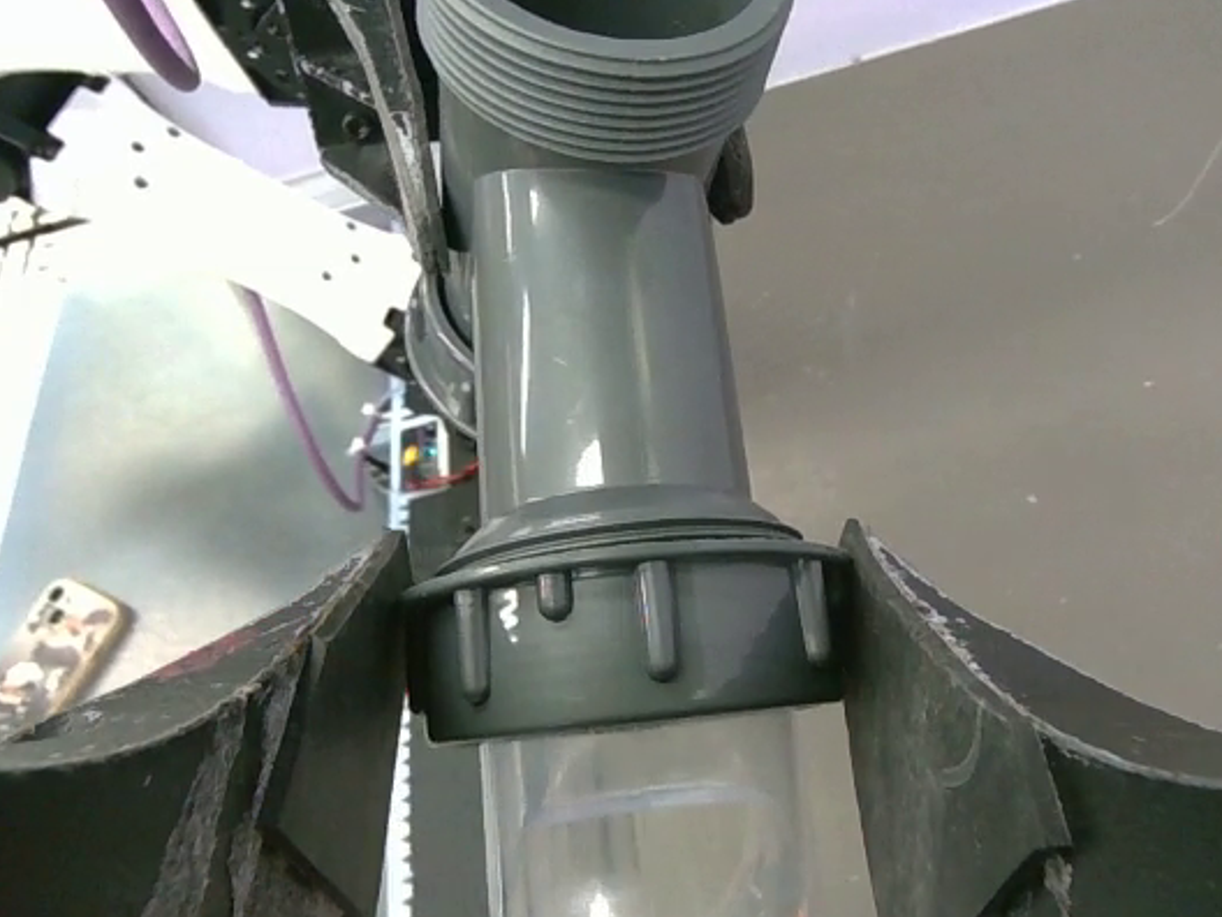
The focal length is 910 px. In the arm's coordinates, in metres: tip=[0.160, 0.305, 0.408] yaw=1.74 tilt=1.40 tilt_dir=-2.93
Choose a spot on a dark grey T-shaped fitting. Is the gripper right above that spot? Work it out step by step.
Dark grey T-shaped fitting: at (605, 3)
Spot straight below the gripper: (636, 549)
Offset right in the image ~ 0.002 m
Offset up in the image ~ 0.083 m
Image right, in the arm's axes = (cos(yaw), sin(yaw)) = (cos(1.74), sin(1.74)) = (-0.168, 0.986)
Image up, in the arm's axes = (-sin(yaw), cos(yaw)) = (-0.986, -0.168)
Move = offset right * image right + offset up * image up = 0.002 * (-0.168, 0.986) + 0.083 * (-0.986, -0.168) = (-0.082, -0.012) m
Goal = tip + move = (0.160, 0.305) + (-0.082, -0.012) = (0.078, 0.293) m
Distance to move = sqrt((-0.082)**2 + (-0.012)**2) = 0.083 m
Lined up (within 0.02 m)? 0.083 >= 0.02, so no
